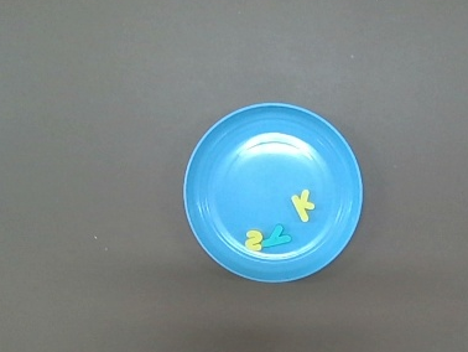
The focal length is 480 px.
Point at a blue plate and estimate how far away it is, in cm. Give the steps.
Location: (271, 191)
Endpoints: (273, 103), (273, 281)
Apparent size = 281 − 103 = 178 px
Actual size ≈ 19.7 cm
Distance from the camera = focal length × actual size ÷ apparent size = 480 × 19.7 ÷ 178 = 53.1 cm
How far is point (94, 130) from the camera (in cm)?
54.5
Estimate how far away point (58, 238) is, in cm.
56.6
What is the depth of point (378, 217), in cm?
55.9
